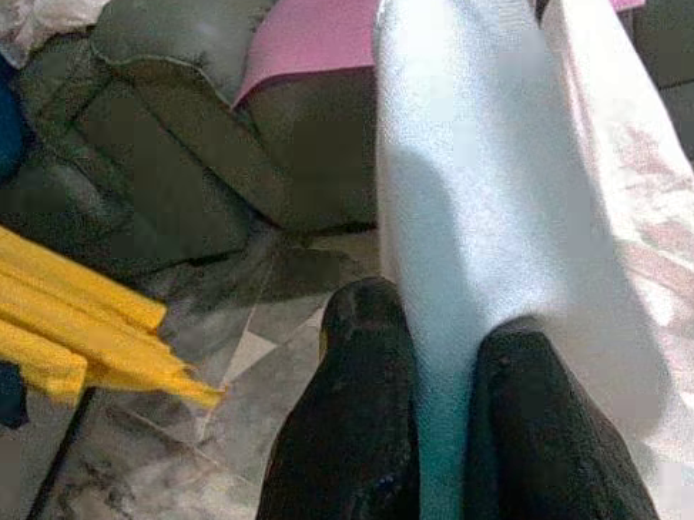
Prompt: How much farther into the scene does pixel (214, 469) lie than pixel (439, 430) (centimetres)? Number only.
Response: 93.5

Prompt: How much farther into the scene does pixel (478, 111) lie than pixel (408, 449) (centimetres)? Number only.
Response: 3.0

Prompt: How much farther into the scene does pixel (469, 20) lie than pixel (480, 460) (centimetres)? Number only.
Response: 3.1

